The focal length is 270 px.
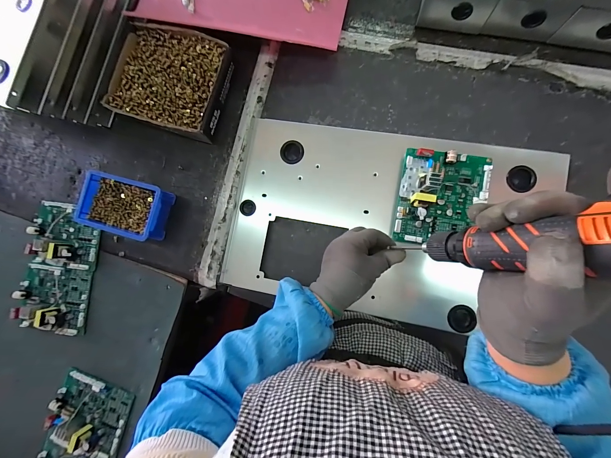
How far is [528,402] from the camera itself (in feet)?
0.757

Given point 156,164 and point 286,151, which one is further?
point 156,164

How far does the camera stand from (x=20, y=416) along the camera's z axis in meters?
0.596

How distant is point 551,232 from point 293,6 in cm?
54.3

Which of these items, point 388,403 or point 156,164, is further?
point 156,164

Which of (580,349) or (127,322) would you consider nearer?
(580,349)

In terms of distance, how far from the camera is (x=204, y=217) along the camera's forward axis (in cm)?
50.8

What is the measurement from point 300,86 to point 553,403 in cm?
54.4

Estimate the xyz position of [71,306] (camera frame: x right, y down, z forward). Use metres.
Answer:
(-0.450, 0.149, 0.520)

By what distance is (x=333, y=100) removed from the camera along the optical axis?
19.63 inches

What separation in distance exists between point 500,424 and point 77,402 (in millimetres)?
679

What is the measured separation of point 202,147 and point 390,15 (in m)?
0.425

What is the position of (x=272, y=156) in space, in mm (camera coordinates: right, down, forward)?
(-59, -130, 486)

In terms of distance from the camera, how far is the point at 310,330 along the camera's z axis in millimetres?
298

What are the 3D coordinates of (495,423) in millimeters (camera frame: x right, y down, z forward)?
(135, 138, 192)

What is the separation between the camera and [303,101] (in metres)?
0.505

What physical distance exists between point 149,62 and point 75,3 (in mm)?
141

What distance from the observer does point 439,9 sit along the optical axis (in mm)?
474

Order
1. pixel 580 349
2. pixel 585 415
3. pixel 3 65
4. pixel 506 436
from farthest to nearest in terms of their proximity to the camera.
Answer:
pixel 3 65, pixel 580 349, pixel 585 415, pixel 506 436

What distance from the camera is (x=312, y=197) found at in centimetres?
47.7

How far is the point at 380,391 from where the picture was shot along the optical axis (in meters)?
0.210

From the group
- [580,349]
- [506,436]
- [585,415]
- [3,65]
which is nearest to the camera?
[506,436]

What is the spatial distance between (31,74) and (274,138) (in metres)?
0.397
